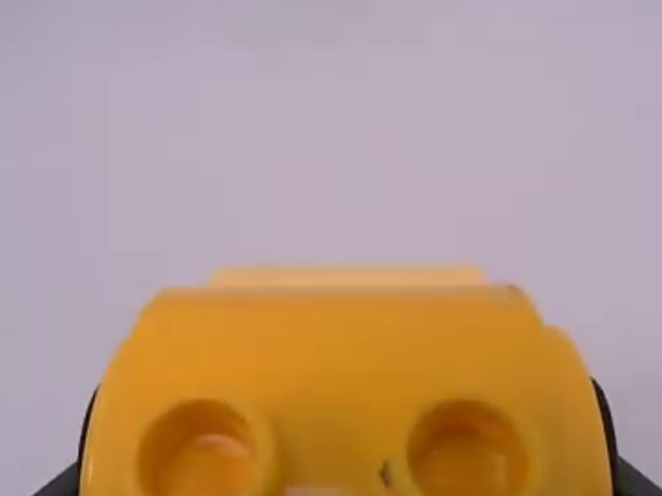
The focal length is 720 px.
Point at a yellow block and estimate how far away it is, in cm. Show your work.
Location: (351, 467)
Opposite edges: (82, 465), (608, 465)
Apparent span = 608 - 82 = 526 px
Real span ≈ 5.4 cm
Distance from the camera = focal length × real span / apparent span = 720 × 5.4 / 526 = 7.4 cm
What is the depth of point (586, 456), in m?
0.07
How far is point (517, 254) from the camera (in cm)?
17.8
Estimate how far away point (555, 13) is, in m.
0.23
